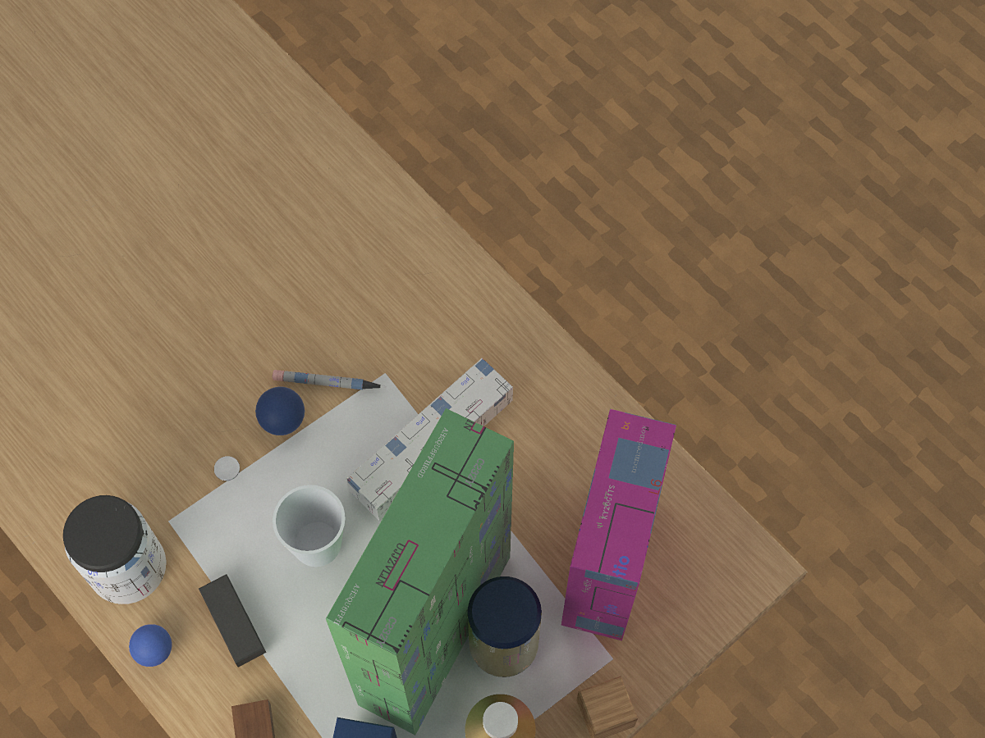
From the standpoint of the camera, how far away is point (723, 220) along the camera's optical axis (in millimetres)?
2423

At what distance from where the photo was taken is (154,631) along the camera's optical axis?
1.51m

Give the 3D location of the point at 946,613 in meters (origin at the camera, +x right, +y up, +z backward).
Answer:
(0.616, -0.332, -2.183)

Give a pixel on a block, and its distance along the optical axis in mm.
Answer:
(607, 708), 1477 mm

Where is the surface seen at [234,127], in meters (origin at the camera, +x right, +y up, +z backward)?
(-0.284, 0.266, -1.772)

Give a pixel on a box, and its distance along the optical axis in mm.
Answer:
[425,571], 1237 mm

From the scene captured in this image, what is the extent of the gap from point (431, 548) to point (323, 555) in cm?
30.3

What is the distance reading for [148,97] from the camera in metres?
1.79

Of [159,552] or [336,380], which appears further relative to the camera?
[336,380]

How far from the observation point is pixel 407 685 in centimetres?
132.7

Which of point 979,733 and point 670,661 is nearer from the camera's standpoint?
point 670,661

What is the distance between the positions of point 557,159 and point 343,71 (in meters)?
0.37

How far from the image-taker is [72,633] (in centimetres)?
217.3

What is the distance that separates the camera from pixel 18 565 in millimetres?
2210

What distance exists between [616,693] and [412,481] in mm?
350

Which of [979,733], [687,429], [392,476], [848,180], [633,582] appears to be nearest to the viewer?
[633,582]

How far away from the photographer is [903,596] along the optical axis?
219.2 centimetres

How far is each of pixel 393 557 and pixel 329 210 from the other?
59.1 cm

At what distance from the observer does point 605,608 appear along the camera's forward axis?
4.776ft
